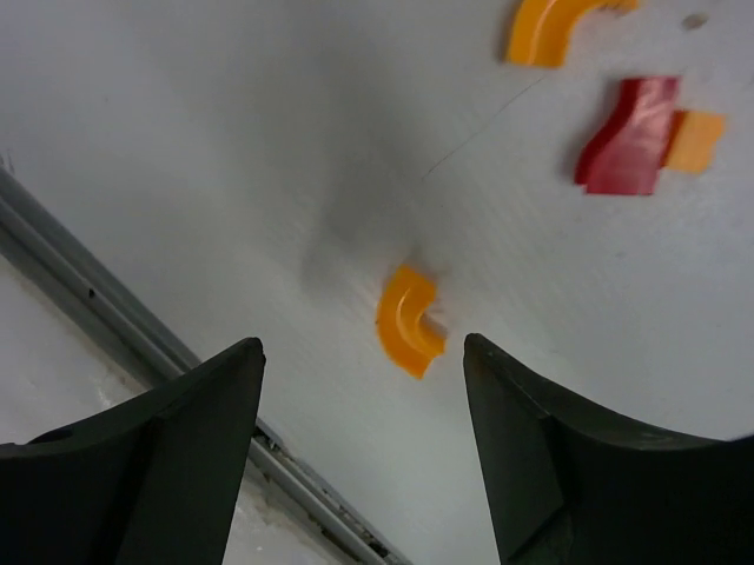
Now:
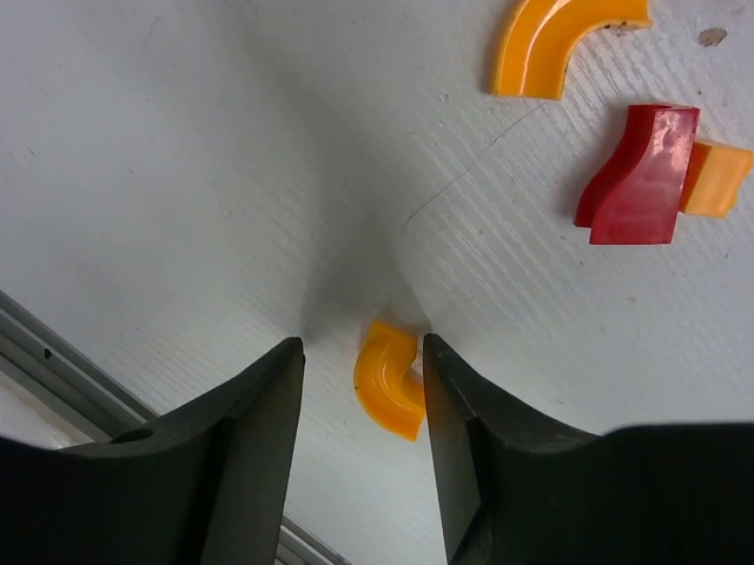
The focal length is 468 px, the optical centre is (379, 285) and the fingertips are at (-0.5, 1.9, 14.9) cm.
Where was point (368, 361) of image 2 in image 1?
[390, 302]
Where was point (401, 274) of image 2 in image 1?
[418, 224]
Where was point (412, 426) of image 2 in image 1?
[421, 366]
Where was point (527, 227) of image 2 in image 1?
[531, 182]
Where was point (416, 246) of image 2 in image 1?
[433, 199]
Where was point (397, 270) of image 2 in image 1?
[415, 220]
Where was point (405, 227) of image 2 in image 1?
[424, 181]
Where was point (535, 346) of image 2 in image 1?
[536, 297]
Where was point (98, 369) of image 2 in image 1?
[136, 309]
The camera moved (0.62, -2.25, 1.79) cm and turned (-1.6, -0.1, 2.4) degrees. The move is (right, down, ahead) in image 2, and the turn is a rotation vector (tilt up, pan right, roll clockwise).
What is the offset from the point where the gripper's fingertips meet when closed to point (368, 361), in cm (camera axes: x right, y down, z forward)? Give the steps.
Same point in image 1: (390, 302)
Lens distortion: small
Without the rotation = (390, 302) rotated by (1.6, 0.1, -2.4) degrees = (391, 288)
Parallax in y = 288 − 361 = -73 px
Pixels from centre = 288 − 285 = 3 px
Depth = (focal length × move down − pixels from centre × move ahead) / parallax = (468 × (-2.25) − 3 × 1.79) / (-73) = (-1053 − 5.37) / (-73) = -1058.37 / (-73) = 14.5 cm
Right of the camera = (x − centre x) × depth / focal length = (368 − 379) × 14.5 / 468 = -0.3 cm
Down from the camera = (y − centre y) × depth / focal length = (361 − 285) × 14.5 / 468 = 2.4 cm
Offset = (right, down, depth) − fingertips = (-0.3, 2.4, 14.5) − (-0.5, 1.9, 14.9) = (0.2, 0.5, -0.4) cm
Is that point where the fingertips would close? yes
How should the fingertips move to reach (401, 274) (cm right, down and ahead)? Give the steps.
Same point in image 1: (418, 224)
Lens distortion: small
Without the rotation = (418, 224) rotated by (1.6, 0.1, -2.4) degrees = (416, 209)
Parallax in y = 209 − 274 = -65 px
Pixels from centre = 209 − 285 = -76 px
Depth = (focal length × move down − pixels from centre × move ahead) / parallax = (468 × (-2.25) − (-76) × 1.79) / (-65) = (-1053 − (-136.04)) / (-65) = -916.96 / (-65) = 14.1 cm
Right of the camera = (x − centre x) × depth / focal length = (401 − 379) × 14.1 / 468 = 0.7 cm
Down from the camera = (y − centre y) × depth / focal length = (274 − 285) × 14.1 / 468 = -0.3 cm
Offset = (right, down, depth) − fingertips = (0.7, -0.3, 14.1) − (-0.5, 1.9, 14.9) = (1.2, -2.2, -0.8) cm
Is that point where the fingertips would close? no
